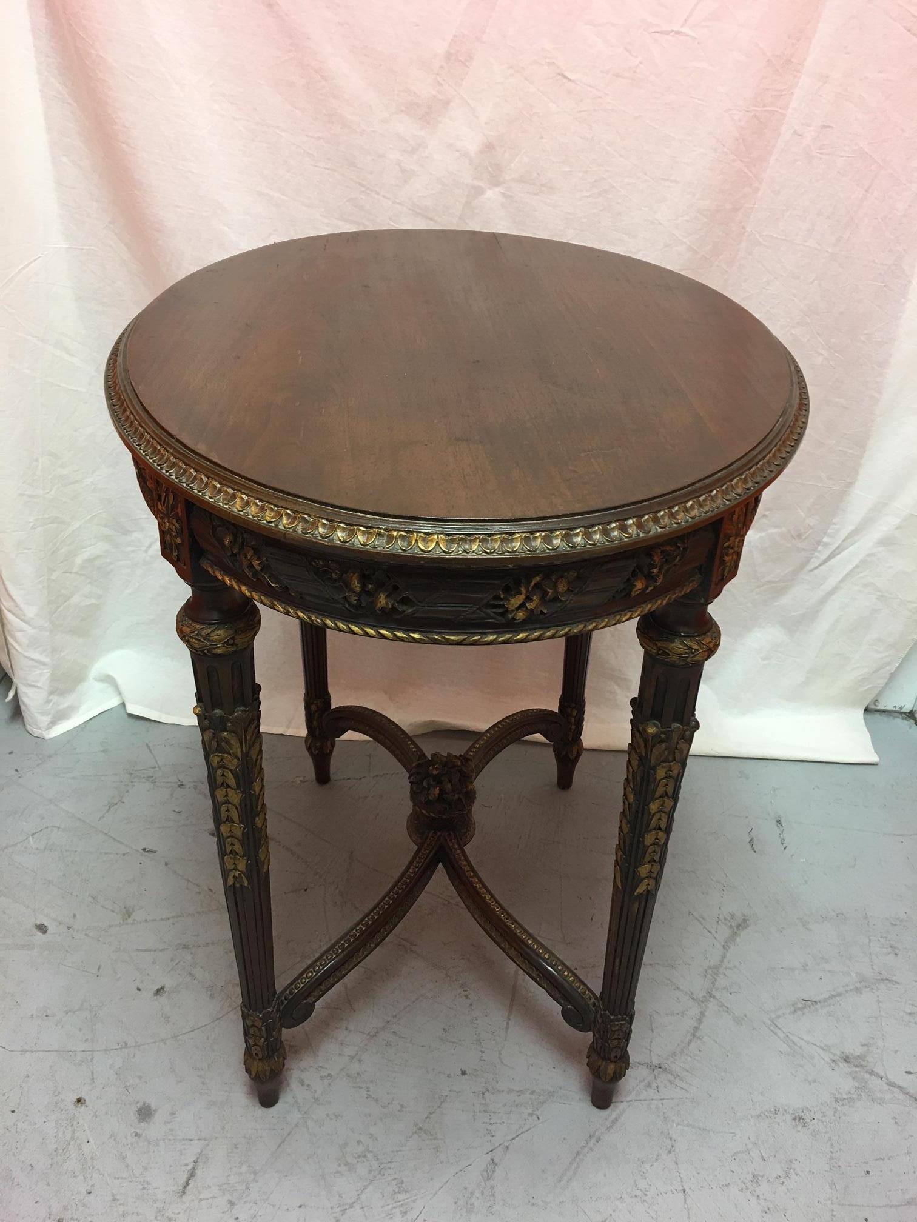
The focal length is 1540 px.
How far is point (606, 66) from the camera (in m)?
1.946
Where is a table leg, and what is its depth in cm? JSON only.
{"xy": [240, 807], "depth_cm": 152.2}
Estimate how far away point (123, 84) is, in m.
1.968
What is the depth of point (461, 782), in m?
1.848
